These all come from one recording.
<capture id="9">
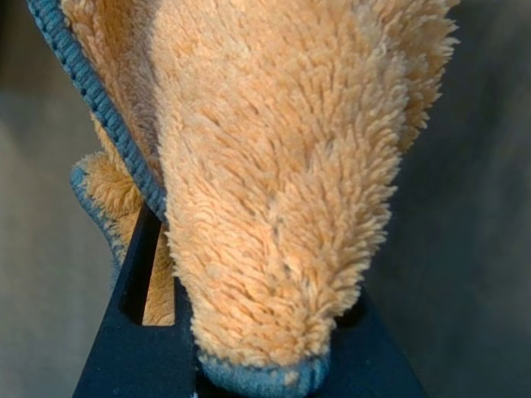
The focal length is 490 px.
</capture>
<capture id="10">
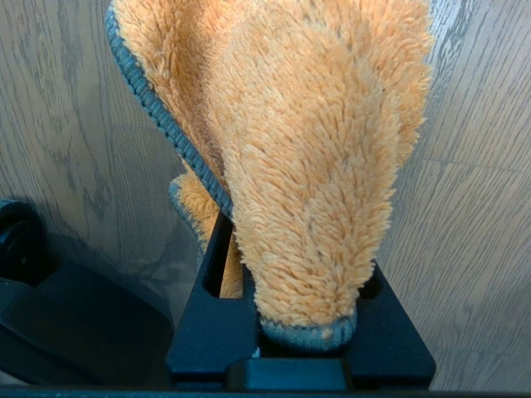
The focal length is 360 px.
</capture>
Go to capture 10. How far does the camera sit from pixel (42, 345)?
32.3 centimetres
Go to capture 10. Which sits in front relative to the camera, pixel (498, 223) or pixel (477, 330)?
pixel (498, 223)
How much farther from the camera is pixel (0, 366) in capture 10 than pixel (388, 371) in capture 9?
20.3 centimetres
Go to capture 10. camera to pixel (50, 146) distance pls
42.8 centimetres
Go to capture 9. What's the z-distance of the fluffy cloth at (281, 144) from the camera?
6.6 centimetres
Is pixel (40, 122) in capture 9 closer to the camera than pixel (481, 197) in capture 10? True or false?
true
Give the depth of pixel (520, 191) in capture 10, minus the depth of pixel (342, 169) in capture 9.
34.5 centimetres
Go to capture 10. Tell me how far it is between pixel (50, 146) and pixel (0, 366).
25.7 centimetres
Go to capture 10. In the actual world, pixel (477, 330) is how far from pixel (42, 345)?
54.6 centimetres
